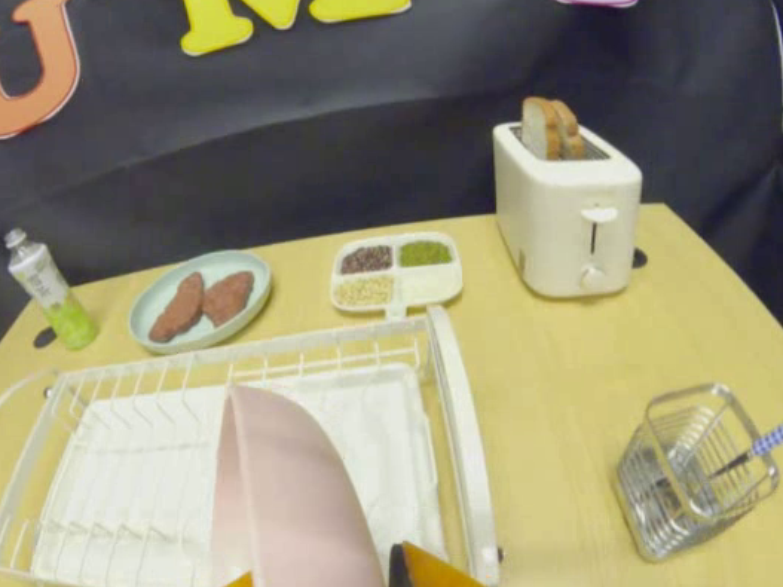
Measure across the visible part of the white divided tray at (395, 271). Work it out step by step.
True span ≈ 16.6 cm
Edge pixels: (328, 282), (461, 269)
Span in pixels = sqrt((461 - 328)^2 + (282 - 269)^2) = 134 px
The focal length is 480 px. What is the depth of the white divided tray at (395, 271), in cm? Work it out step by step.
Depth = focal length * true span / span in pixels = 480 * 16.6 / 134 = 59.5 cm
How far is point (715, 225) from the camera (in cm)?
73.5
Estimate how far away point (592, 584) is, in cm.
27.0
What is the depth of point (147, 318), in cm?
62.5
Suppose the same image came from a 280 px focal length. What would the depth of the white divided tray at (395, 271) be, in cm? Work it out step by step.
Depth = focal length * true span / span in pixels = 280 * 16.6 / 134 = 34.7 cm
